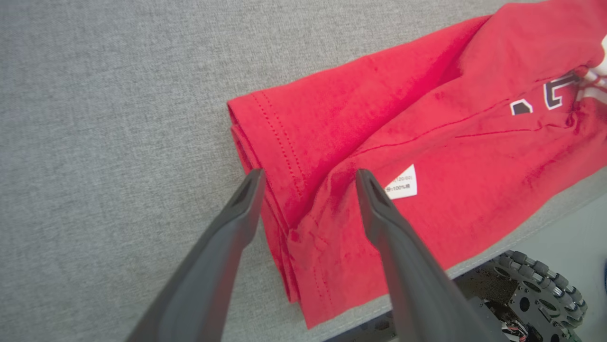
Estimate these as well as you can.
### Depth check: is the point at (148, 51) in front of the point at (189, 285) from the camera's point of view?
No

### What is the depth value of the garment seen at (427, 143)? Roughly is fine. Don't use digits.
Thirteen centimetres

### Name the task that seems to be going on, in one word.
Folding

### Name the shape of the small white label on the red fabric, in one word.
Triangular

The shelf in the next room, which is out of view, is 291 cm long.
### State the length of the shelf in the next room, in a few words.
291 cm

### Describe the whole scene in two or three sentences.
A red garment with black and white lettering and a small white label lies partly bunched on a grey, fabric-like surface. Two dark gripper fingers reach in from the bottom edge, over the cloth. In the bottom right corner, past the edge of the surface, is some dark mechanical equipment with a chunky, studded wheel or tread.

